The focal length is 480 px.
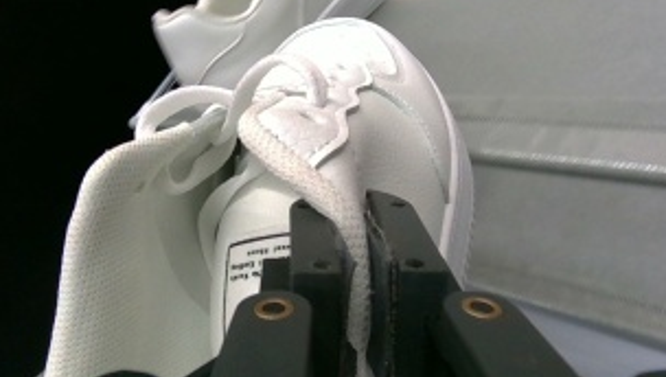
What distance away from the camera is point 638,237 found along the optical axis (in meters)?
0.36

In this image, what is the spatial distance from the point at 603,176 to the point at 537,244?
200 millimetres

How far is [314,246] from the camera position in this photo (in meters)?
0.09

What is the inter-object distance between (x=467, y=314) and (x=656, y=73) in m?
0.20

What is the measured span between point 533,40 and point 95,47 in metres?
1.21

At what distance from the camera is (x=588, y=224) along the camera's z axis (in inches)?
14.93

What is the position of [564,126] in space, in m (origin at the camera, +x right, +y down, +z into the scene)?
(0.104, -0.028, 0.222)

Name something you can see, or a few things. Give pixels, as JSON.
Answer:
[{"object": "white sneaker", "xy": [325, 161]}]

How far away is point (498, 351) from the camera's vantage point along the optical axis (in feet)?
0.20

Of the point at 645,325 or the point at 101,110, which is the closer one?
the point at 645,325

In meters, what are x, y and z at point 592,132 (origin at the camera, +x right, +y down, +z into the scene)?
(0.112, -0.024, 0.213)

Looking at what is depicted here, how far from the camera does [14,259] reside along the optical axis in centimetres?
114.5

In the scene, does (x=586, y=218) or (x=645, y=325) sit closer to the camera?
(x=645, y=325)

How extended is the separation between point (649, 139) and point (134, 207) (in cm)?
19.8

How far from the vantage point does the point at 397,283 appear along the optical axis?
0.08 metres

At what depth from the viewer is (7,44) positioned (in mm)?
1044

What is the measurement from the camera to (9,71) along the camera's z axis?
3.487 ft

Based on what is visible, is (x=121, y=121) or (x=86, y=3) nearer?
(x=86, y=3)
